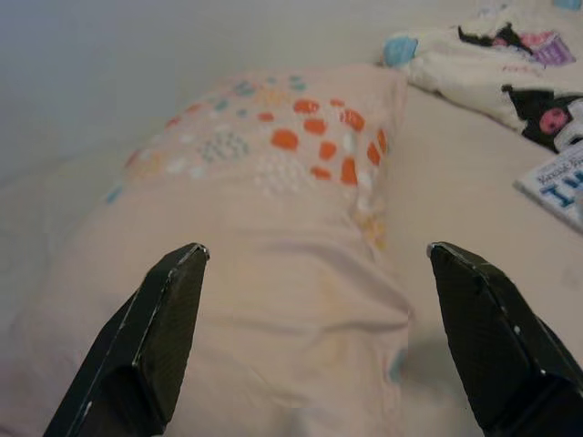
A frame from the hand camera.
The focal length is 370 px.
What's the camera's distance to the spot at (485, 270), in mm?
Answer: 87 mm
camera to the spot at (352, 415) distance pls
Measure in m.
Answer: 0.237 m
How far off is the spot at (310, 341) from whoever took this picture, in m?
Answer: 0.254 m
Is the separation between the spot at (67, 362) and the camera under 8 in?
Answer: No
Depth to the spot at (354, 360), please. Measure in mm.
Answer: 258 mm
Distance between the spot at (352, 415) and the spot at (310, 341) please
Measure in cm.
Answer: 5.2 cm
